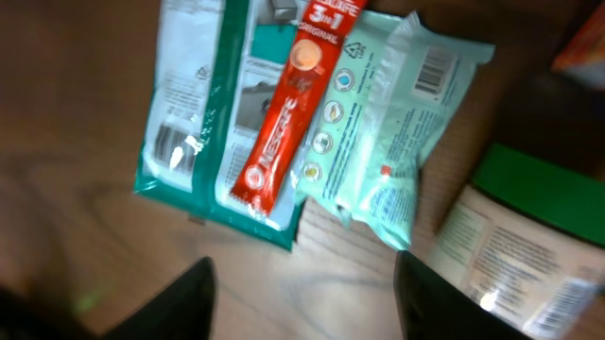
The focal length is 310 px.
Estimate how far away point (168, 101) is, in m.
0.222
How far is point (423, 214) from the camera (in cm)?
20.2
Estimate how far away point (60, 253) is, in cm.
31.1
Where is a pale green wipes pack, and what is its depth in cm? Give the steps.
Position in the image: (425, 72)
Edge pixels: (364, 221), (444, 35)
Size in the image = sqrt((444 - 364)^2 + (221 - 35)^2) = 202 px
Real size: about 11.6 cm
Distance = focal length * real size / size in the image = 310 * 11.6 / 202 = 17.8 cm
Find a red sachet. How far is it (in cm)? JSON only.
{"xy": [331, 15], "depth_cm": 17.1}
